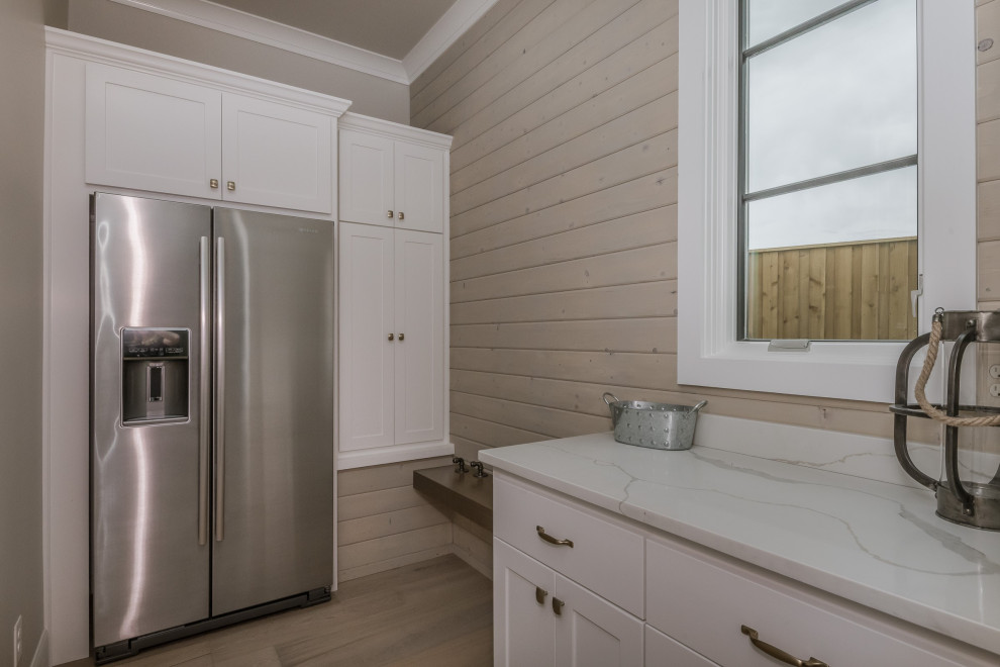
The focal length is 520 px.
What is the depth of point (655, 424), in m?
1.551
